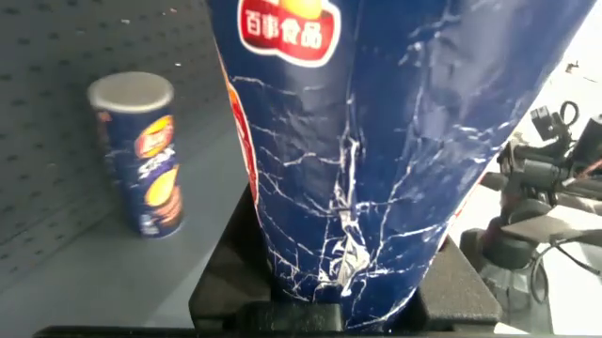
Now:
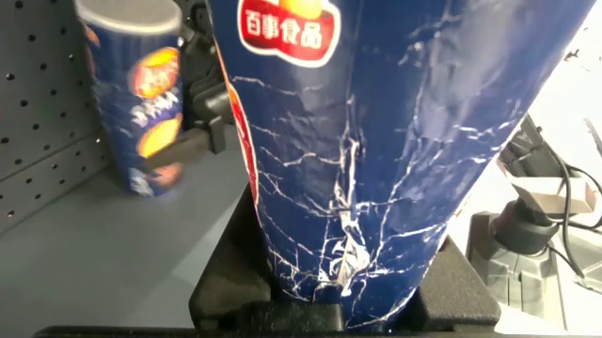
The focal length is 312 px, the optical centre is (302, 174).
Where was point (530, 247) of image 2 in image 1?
[516, 261]
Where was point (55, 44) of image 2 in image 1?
[73, 116]
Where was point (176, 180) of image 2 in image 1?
[175, 217]
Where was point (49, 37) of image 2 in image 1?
[68, 111]
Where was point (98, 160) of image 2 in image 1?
[108, 204]
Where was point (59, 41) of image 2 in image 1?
[76, 113]
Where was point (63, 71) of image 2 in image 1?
[79, 136]
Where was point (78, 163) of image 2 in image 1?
[92, 208]
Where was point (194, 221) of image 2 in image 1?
[191, 252]
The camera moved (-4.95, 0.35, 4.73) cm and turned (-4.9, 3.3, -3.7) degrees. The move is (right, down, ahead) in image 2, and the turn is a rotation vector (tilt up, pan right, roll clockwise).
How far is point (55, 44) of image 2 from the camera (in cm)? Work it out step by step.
Same point in image 1: (73, 116)
Lens distortion: small
With the camera's turn undone = (73, 116) rotated by (4.9, -3.3, 3.7) degrees = (44, 68)
Disparity in y = 68 - 44 = 24 px
Pixels from centre = 68 - 174 = -106 px
Depth = (focal length * move down - pixels from centre * move ahead) / disparity = (312 * 0.35 - (-106) * 4.73) / 24 = (109.2 - (-501.38)) / 24 = 610.58 / 24 = 25.4 cm
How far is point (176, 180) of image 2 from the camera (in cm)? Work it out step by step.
Same point in image 1: (175, 217)
Lens distortion: small
With the camera's turn undone = (175, 217) rotated by (4.9, -3.3, 3.7) degrees = (153, 182)
Disparity in x = 153 - 176 = -23 px
Pixels from centre = 153 - 302 = -149 px
Depth = (focal length * move right - pixels from centre * move ahead) / disparity = (312 * (-4.95) - (-149) * 4.73) / (-23) = (-1544.4 - (-704.77)) / (-23) = -839.63 / (-23) = 36.5 cm
